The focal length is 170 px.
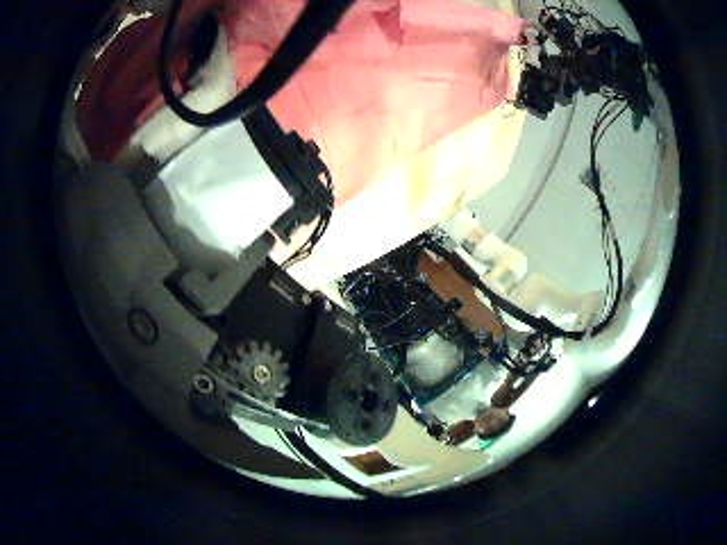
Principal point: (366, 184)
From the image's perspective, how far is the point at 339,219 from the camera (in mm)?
260

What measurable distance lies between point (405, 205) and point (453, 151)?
0.144 meters

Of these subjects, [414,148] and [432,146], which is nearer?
[414,148]

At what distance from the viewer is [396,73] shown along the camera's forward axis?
0.153 metres

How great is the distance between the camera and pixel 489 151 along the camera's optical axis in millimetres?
404

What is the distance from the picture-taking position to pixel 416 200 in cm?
34.0

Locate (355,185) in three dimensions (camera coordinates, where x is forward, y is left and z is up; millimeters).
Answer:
(201, 12, -1)

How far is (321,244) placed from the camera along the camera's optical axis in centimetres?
27.1

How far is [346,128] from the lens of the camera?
0.522 ft

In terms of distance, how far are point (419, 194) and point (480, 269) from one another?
1.626 meters

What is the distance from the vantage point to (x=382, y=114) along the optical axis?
0.561ft

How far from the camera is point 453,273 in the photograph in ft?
4.789

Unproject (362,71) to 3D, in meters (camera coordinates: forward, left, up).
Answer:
(0.136, 0.003, 0.100)

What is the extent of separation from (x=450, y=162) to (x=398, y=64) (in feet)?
0.796

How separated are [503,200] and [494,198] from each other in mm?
80

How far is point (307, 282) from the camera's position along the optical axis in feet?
1.037

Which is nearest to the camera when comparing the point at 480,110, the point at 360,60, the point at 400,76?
the point at 360,60

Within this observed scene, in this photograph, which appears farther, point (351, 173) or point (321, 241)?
point (321, 241)

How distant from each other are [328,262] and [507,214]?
1.386 m

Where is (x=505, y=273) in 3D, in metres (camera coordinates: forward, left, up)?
(0.323, -0.352, -0.227)

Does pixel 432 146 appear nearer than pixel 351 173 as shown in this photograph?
No

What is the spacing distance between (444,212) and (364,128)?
378 mm

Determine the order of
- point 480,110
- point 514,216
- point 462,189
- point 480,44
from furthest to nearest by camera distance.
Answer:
point 514,216
point 462,189
point 480,110
point 480,44
